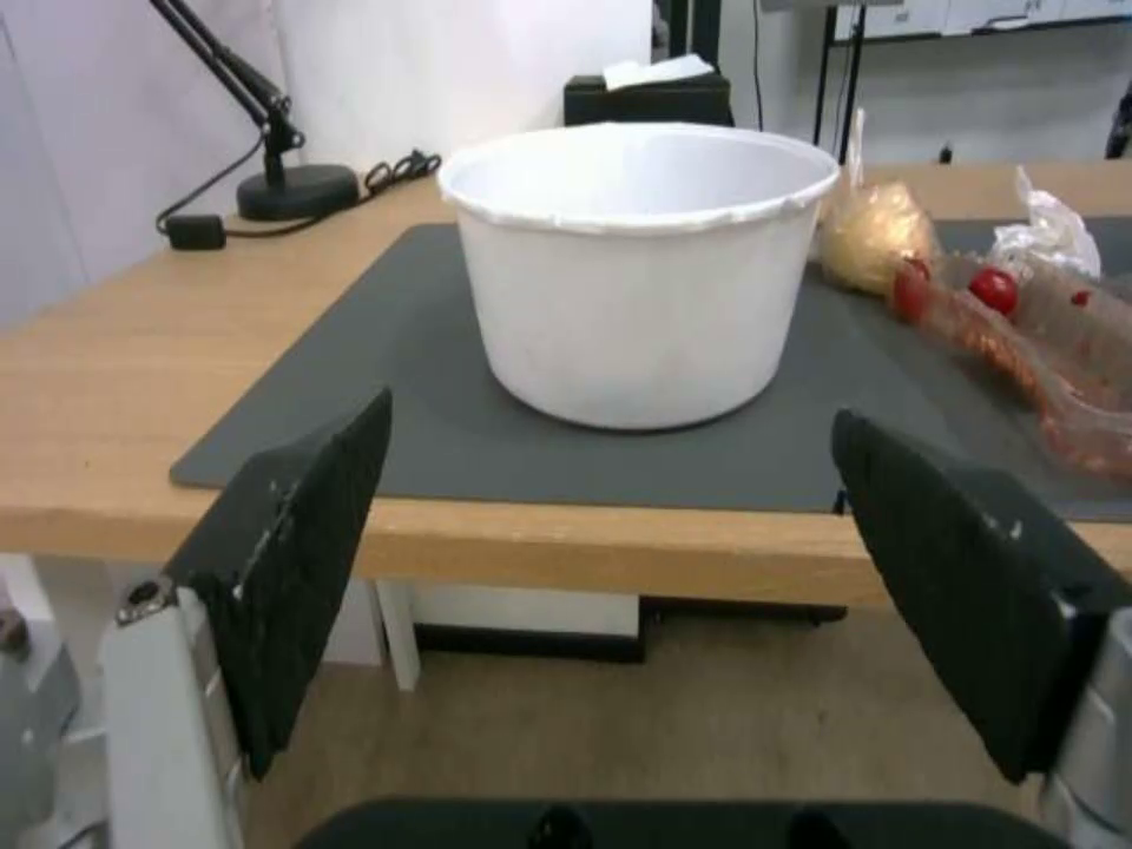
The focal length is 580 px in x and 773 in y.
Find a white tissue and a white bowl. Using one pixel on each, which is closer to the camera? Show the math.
White tissue: at (1055, 234), depth ≈ 45.3 cm
White bowl: at (634, 251), depth ≈ 26.5 cm
Comparison: 26.5 < 45.3
Answer: white bowl
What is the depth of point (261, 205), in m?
0.680
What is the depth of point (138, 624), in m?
0.071
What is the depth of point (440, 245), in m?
0.582
